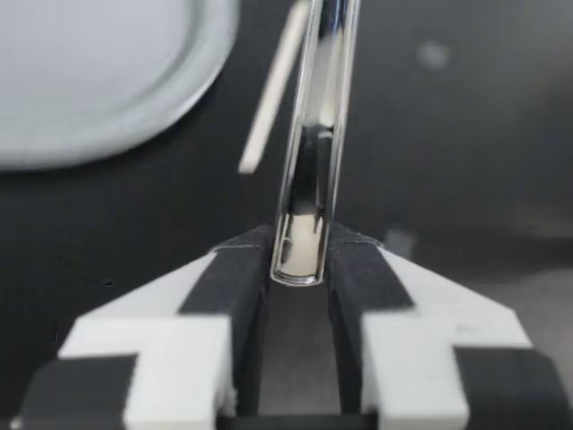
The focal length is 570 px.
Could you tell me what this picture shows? A black and white gripper is at a shiny, clear or metallic narrow object over a dark surface, with a thin pale stick and part of a light round-edged plate or tray nearby.
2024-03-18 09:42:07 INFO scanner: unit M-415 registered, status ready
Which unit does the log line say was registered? Unit M-415
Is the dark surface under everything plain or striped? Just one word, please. Plain
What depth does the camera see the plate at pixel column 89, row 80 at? around 313 mm
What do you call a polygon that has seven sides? A heptagon
